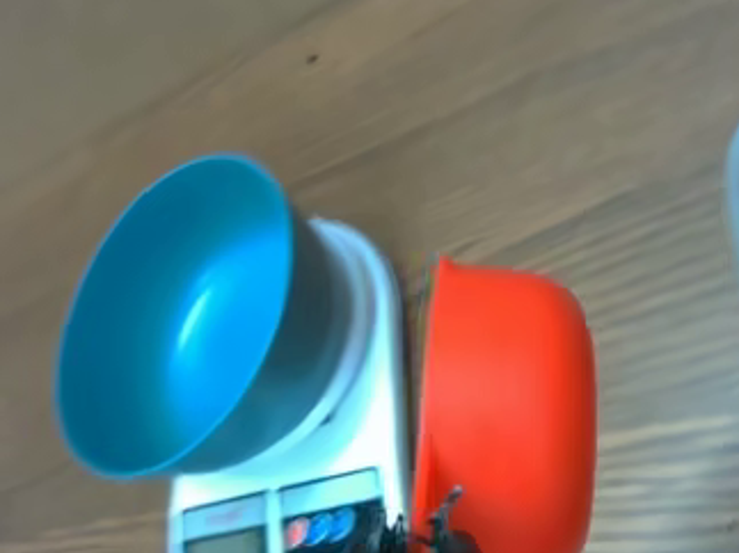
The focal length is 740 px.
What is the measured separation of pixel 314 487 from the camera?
14.86 inches

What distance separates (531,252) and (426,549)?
0.307 m

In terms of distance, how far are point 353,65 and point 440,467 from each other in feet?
1.513

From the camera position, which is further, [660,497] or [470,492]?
[660,497]

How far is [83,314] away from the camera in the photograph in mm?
425

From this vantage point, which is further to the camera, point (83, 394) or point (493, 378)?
point (83, 394)

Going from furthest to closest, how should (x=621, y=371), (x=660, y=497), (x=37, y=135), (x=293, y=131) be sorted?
(x=37, y=135), (x=293, y=131), (x=621, y=371), (x=660, y=497)

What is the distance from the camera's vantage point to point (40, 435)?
0.583 m

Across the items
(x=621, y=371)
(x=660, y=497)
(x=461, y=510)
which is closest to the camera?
(x=461, y=510)

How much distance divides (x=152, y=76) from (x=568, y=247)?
43.7cm

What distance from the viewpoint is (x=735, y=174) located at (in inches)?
9.93

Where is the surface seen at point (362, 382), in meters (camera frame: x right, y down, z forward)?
(-0.003, 0.055, 0.383)

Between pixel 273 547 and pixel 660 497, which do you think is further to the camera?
pixel 273 547

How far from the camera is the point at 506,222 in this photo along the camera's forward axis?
15.68 inches

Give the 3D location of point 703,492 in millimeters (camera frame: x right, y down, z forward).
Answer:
(134, 87, 286)

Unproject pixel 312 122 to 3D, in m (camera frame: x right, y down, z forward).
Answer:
(-0.039, -0.109, 0.537)

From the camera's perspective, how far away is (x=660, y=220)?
0.344 m

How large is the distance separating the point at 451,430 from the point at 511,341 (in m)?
0.018

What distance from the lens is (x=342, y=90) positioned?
531 millimetres

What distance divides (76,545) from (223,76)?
37.4cm

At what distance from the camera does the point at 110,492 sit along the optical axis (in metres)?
0.505

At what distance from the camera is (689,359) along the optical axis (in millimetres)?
310

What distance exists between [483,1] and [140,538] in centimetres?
40.5
